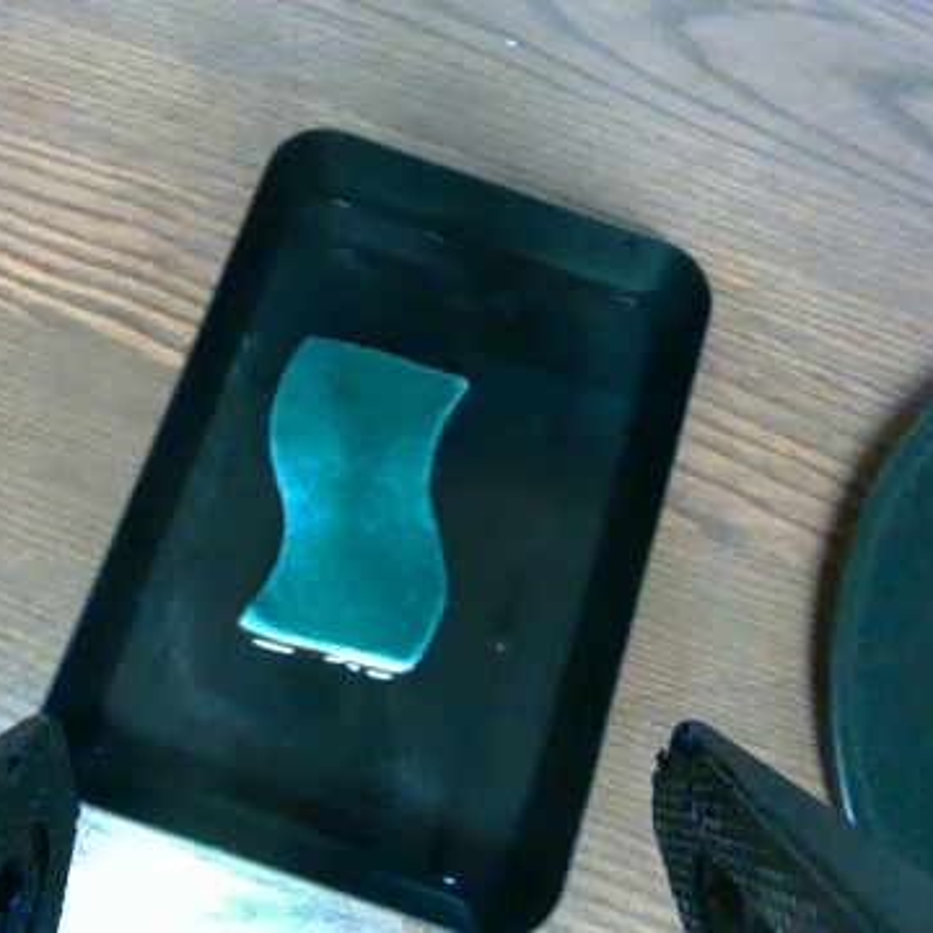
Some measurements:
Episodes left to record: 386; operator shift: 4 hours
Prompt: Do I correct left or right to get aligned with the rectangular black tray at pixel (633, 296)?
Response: right

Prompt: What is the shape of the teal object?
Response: It has a wavy, four-cornered shape with two S-curved sides.

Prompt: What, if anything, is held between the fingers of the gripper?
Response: Nothing is held between them.

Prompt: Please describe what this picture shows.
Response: The picture shows a dark tray containing a wavy teal object on a wood-grain surface, with gripper fingers at the lower edges and part of a dark, curved-edged object at the right.

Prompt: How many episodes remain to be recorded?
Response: 386 episodes

